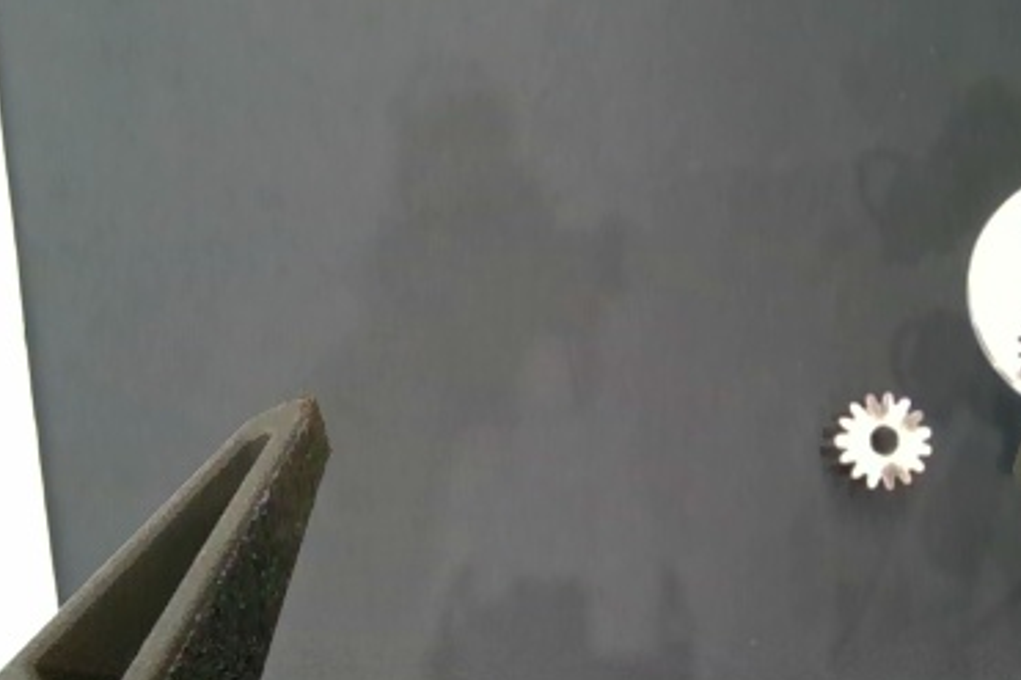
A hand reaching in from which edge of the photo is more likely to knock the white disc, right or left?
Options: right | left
right
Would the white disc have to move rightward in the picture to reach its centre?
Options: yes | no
no
